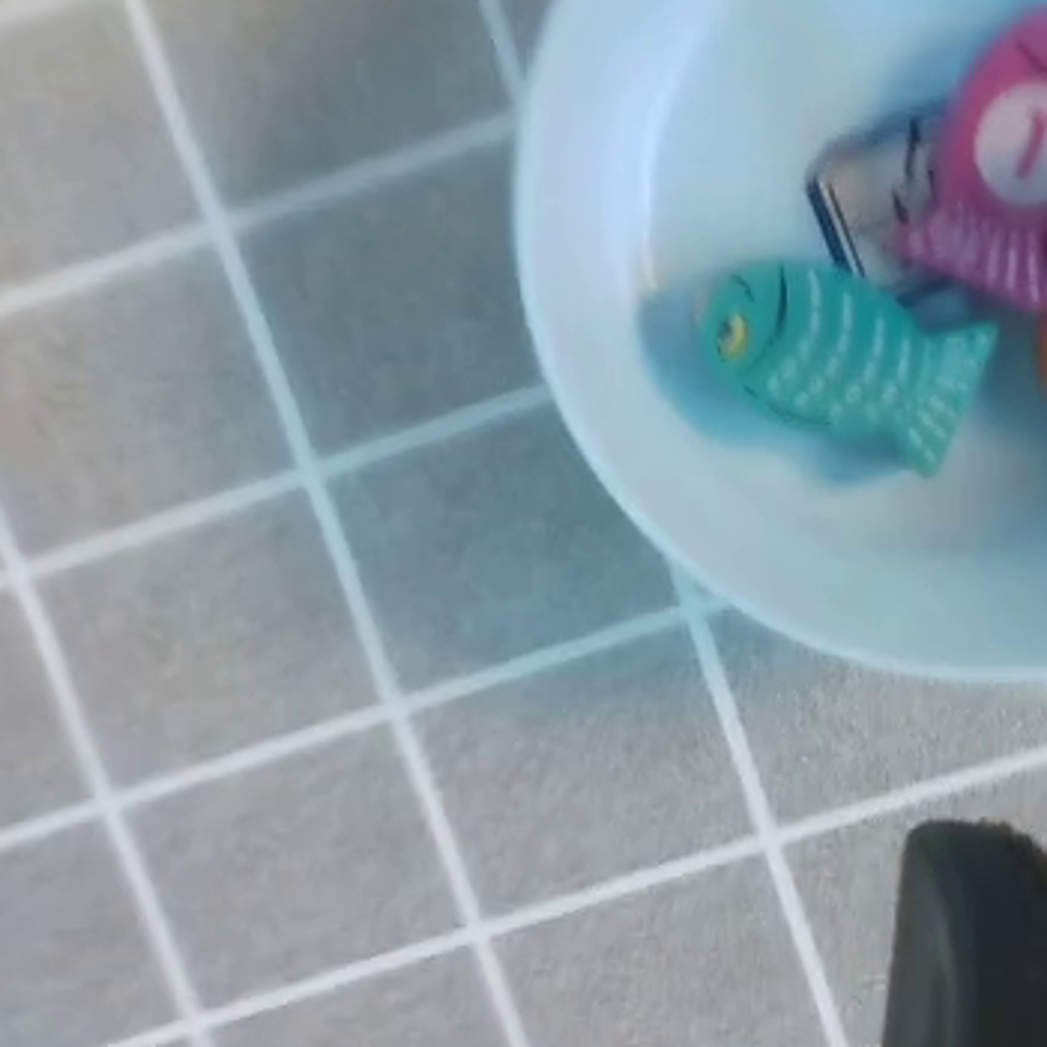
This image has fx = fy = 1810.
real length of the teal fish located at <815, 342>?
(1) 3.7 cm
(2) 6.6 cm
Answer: (1) 3.7 cm
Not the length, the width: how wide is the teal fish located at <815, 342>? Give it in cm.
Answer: 2.0 cm.
